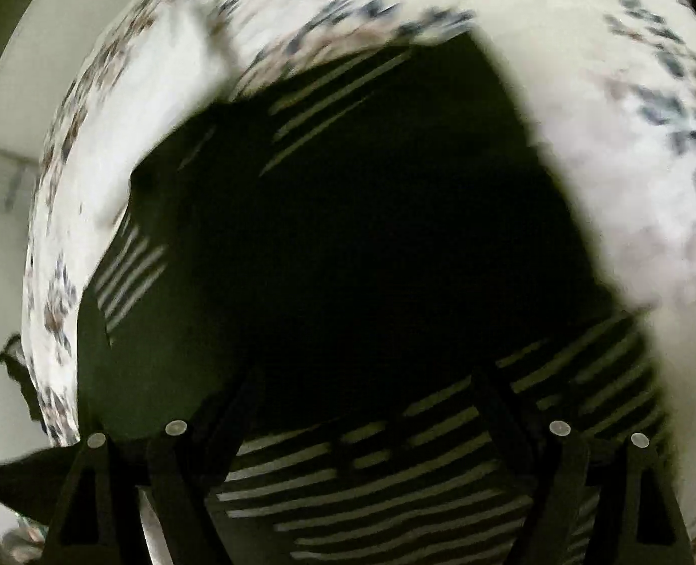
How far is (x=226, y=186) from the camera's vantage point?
0.202 meters

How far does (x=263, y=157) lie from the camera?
0.633 ft

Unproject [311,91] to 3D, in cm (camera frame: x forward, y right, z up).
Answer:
(18.8, -2.8, 13.4)

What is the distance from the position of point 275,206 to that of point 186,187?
0.318 feet

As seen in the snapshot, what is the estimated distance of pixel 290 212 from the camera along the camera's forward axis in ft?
0.589

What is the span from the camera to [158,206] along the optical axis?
0.230m

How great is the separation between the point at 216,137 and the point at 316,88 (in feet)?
0.292

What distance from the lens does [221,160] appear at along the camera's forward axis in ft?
0.682

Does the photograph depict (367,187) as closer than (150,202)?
Yes

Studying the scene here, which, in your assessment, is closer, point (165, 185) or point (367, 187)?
point (367, 187)

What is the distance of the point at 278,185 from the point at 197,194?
0.077m

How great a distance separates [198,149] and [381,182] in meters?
0.164

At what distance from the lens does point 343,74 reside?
181mm

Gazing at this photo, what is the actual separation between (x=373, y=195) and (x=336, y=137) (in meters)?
0.048

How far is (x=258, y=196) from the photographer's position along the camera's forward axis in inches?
7.49

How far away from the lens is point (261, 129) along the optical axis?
0.198 meters

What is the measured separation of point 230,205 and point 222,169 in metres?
0.035

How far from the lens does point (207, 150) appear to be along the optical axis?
0.216 m

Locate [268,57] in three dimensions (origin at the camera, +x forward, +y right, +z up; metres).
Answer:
(0.210, -0.073, 0.194)

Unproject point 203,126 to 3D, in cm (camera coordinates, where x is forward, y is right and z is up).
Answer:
(22.3, -12.6, 13.3)
